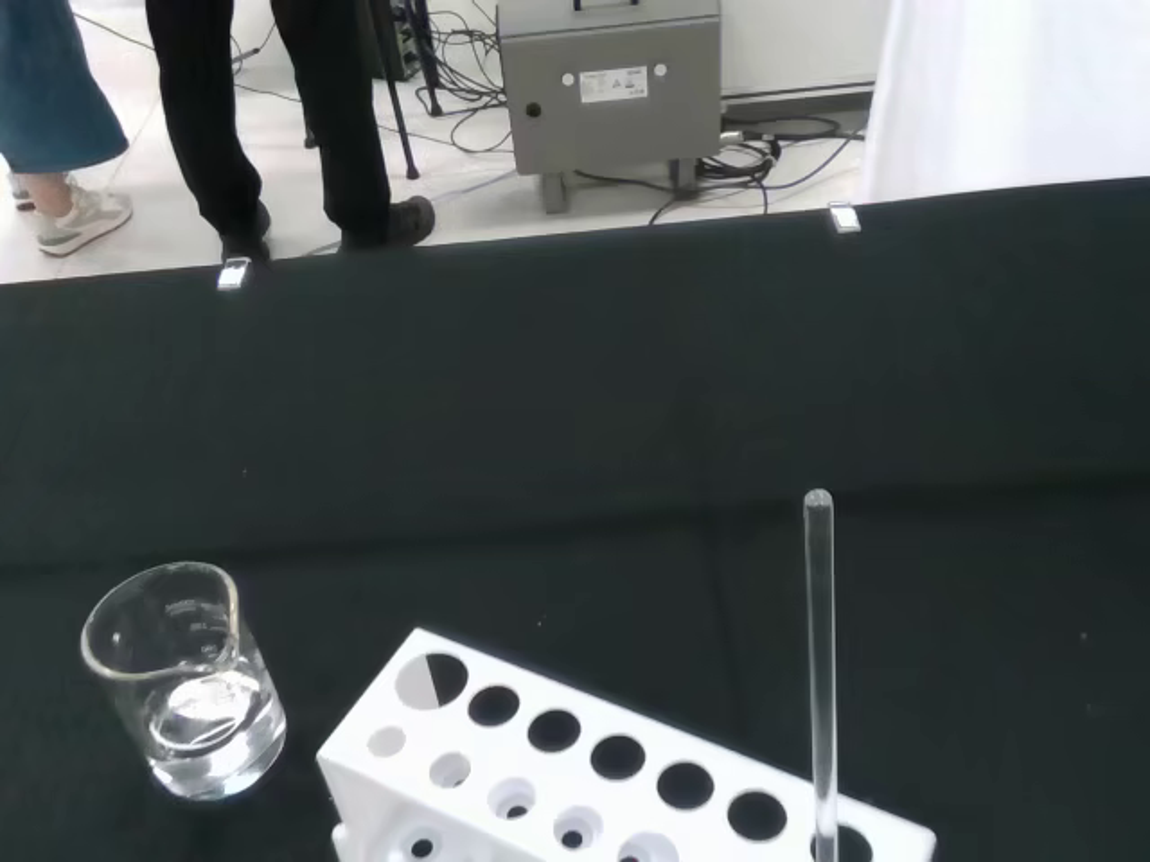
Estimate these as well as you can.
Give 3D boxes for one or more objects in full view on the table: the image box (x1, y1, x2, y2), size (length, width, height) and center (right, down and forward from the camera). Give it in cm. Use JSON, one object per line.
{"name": "glass beaker", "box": [81, 562, 286, 801], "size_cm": [6.9, 6.5, 9.6], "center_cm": [-18.0, 12.2, 52.2]}

